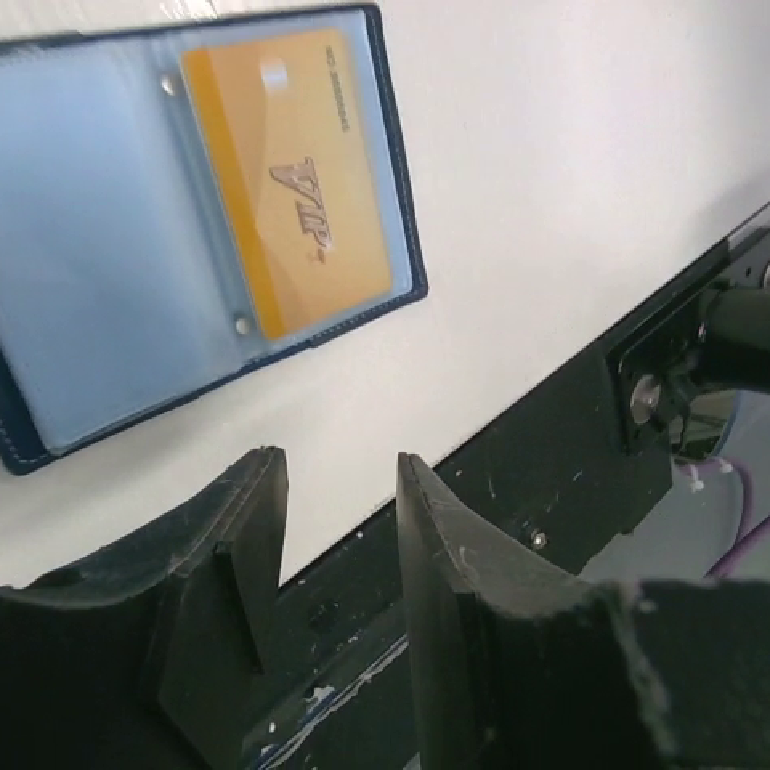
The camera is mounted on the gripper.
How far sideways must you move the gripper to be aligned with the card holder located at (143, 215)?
56 mm to the left
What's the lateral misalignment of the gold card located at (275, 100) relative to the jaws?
22 mm to the left
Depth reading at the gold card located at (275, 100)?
around 188 mm
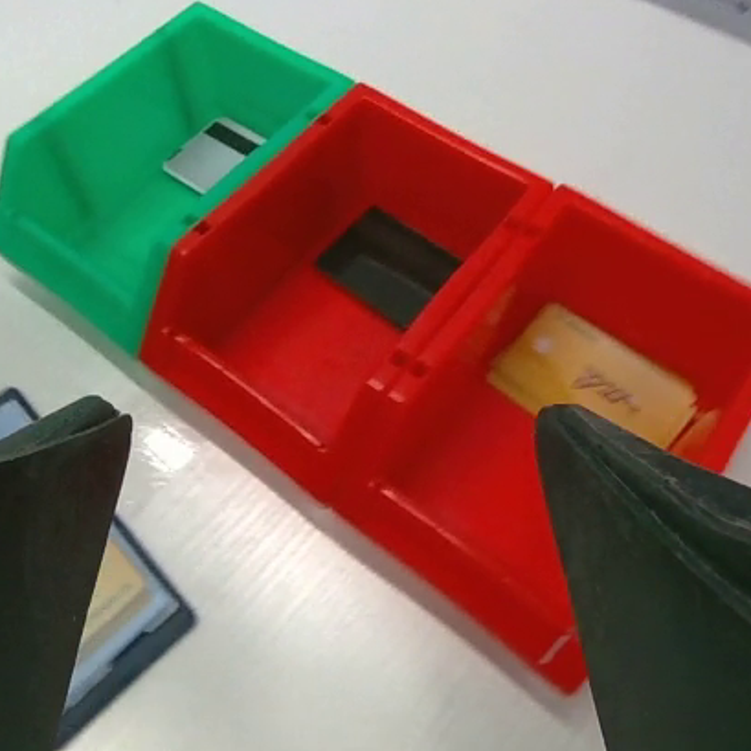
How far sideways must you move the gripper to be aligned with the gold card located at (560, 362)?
114 mm to the right
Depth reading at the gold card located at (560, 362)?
around 369 mm
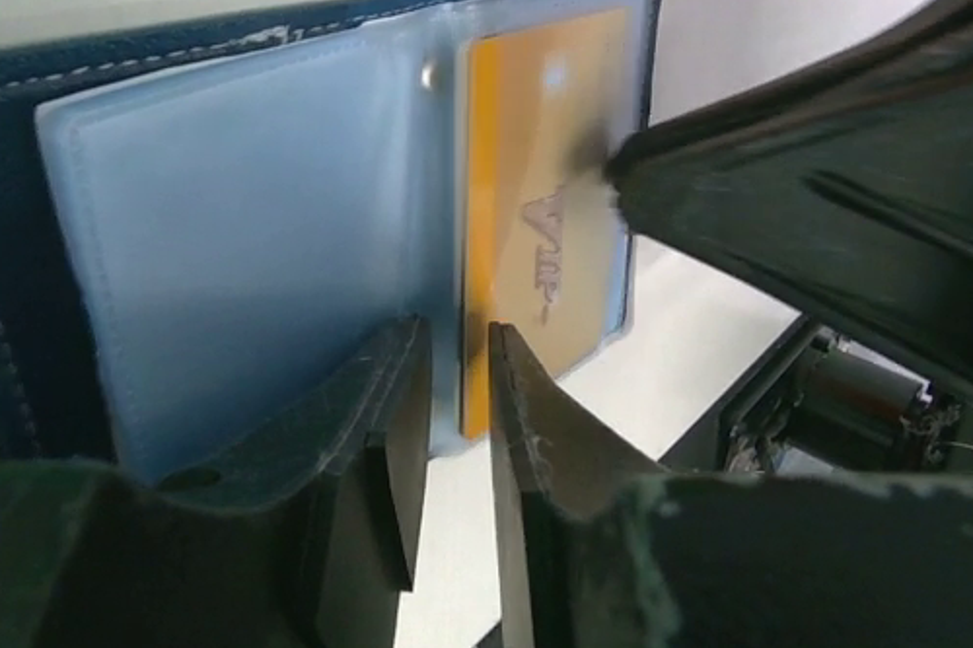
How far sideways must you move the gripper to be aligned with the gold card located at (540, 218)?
17 mm to the right
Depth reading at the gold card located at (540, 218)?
around 162 mm
